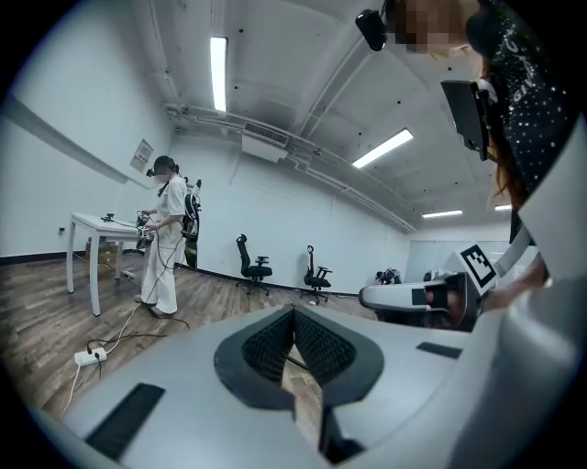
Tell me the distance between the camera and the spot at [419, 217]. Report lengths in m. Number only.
4.51

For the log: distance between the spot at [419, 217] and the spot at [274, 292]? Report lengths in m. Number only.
6.13

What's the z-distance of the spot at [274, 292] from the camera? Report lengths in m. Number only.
2.94

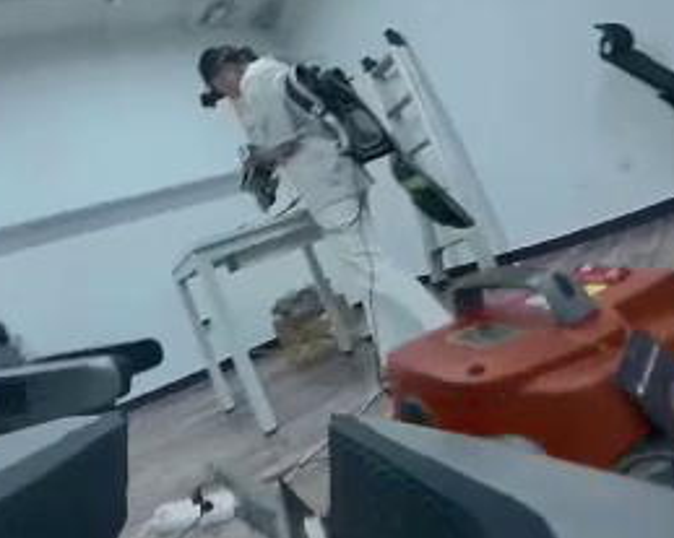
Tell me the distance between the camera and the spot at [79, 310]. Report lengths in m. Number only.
2.37

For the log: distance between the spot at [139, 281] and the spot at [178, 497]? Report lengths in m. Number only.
1.95

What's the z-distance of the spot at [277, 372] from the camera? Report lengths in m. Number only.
2.44

